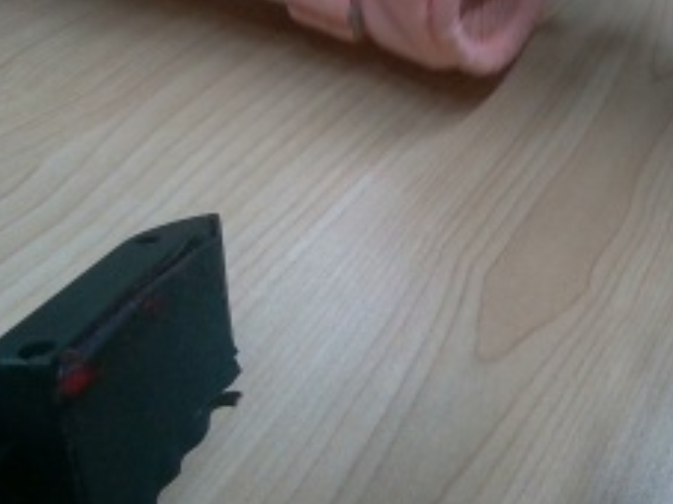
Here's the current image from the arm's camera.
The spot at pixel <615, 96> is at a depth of nineteen centimetres.
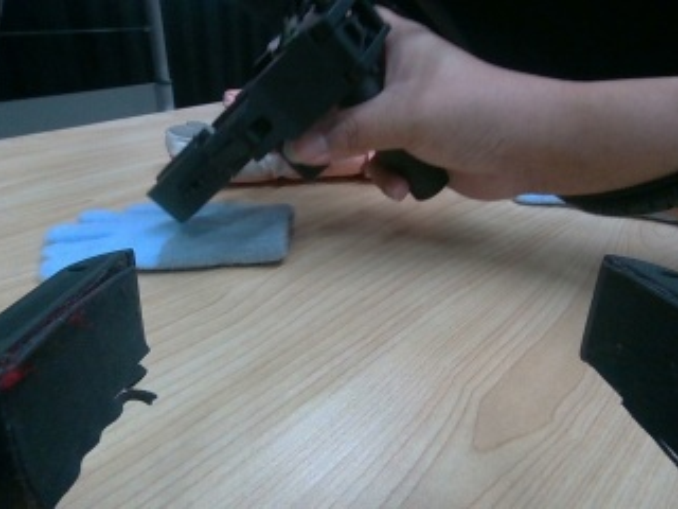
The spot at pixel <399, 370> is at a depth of eighteen centimetres.
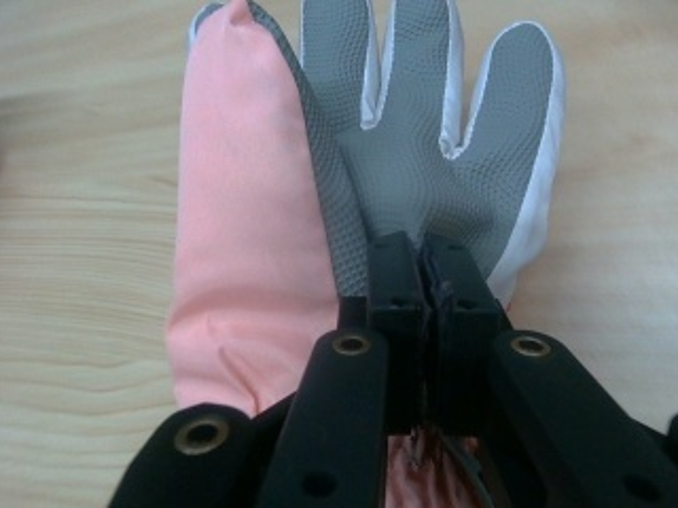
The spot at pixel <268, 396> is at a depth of twelve centimetres.
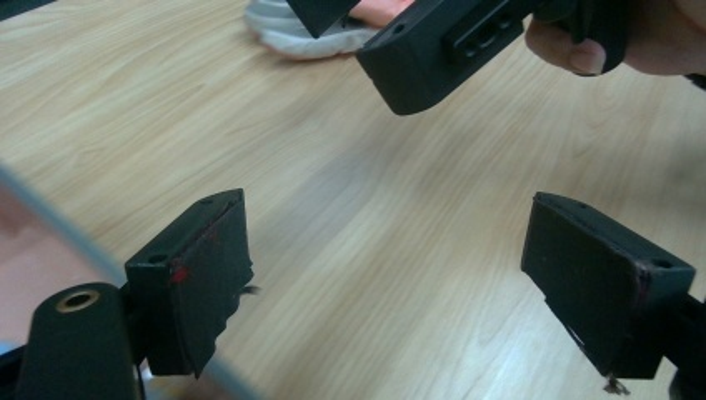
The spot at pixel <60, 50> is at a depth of thirty-one centimetres.
